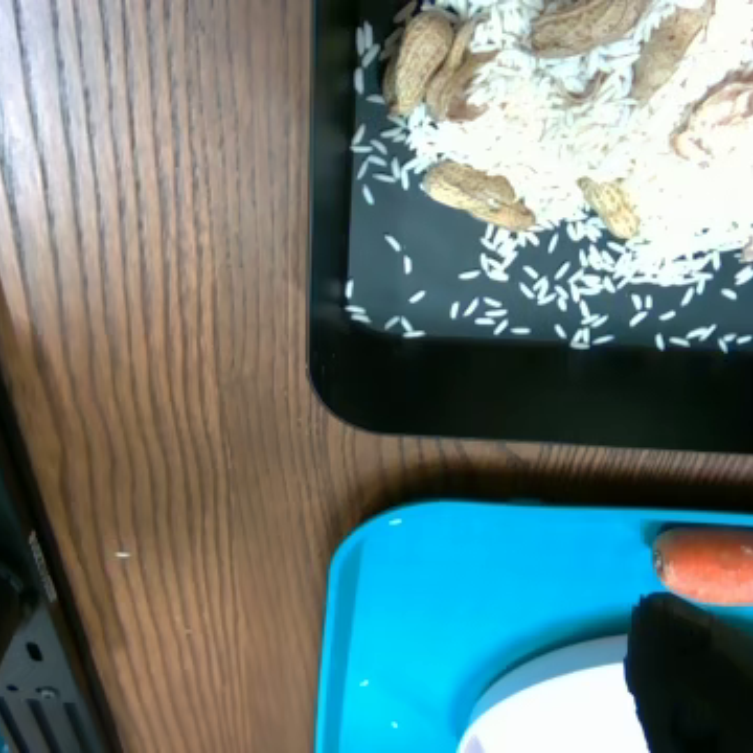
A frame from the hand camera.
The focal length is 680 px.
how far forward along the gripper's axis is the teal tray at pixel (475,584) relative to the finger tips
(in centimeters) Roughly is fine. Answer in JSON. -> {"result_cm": 16}
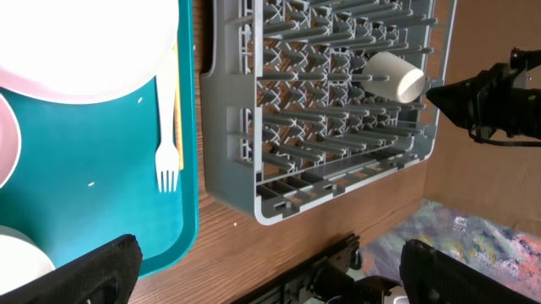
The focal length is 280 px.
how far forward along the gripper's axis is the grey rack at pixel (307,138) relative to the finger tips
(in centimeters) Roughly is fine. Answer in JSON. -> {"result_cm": 34}
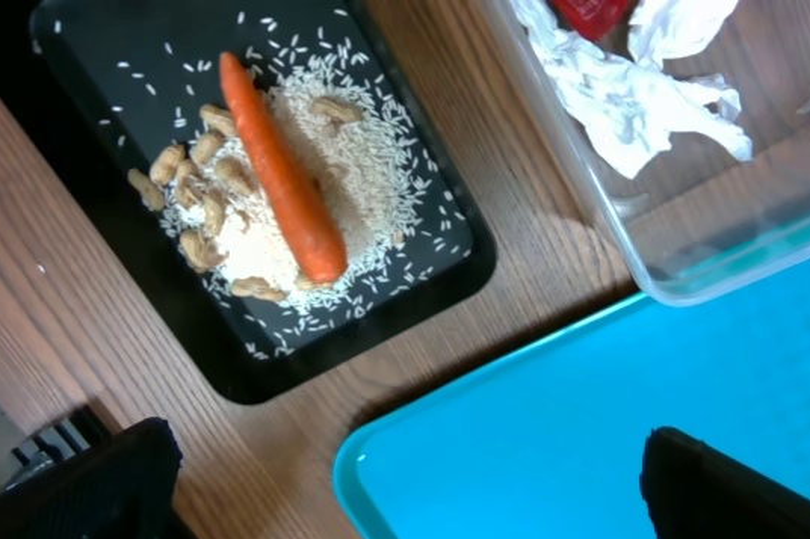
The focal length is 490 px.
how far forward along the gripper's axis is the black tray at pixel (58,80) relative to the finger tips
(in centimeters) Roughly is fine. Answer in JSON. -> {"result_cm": 23}
